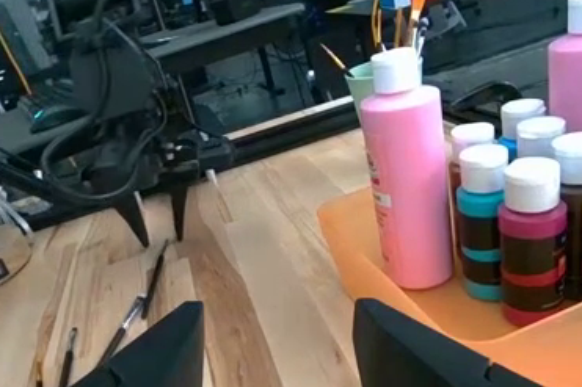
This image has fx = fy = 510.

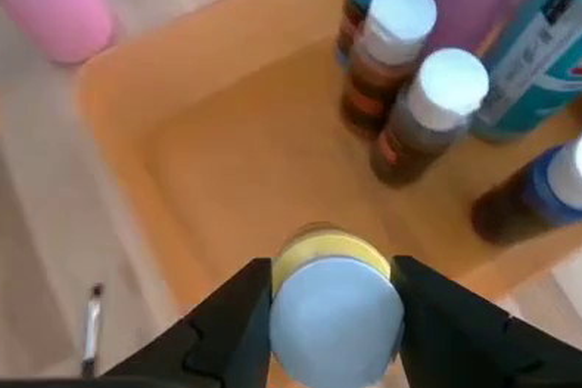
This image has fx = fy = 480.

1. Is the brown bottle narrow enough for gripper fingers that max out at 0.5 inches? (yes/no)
no
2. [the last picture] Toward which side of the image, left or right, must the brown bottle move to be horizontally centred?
left
